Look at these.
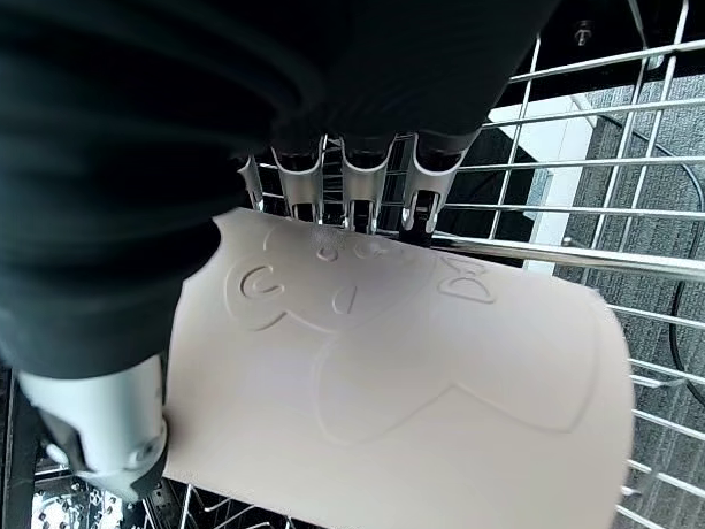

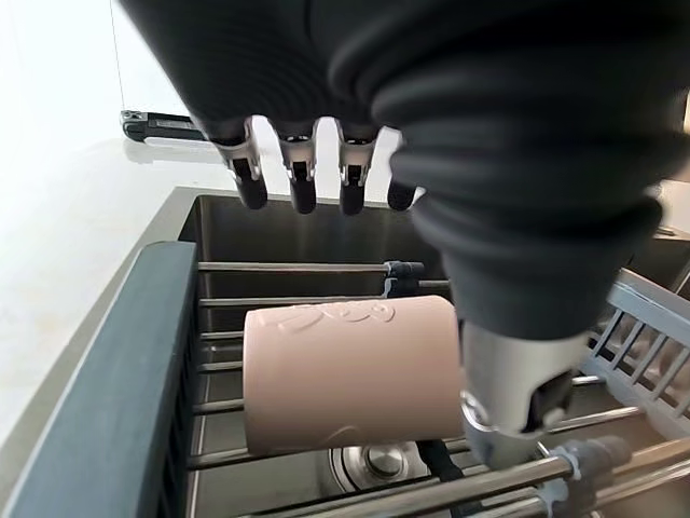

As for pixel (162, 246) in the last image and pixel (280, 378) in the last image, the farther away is pixel (162, 246) in the last image.
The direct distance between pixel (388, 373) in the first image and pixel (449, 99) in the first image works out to 7 centimetres.
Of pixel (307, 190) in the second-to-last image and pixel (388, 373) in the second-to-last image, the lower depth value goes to pixel (388, 373) in the second-to-last image.
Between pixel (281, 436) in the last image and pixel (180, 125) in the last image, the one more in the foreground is pixel (281, 436) in the last image.
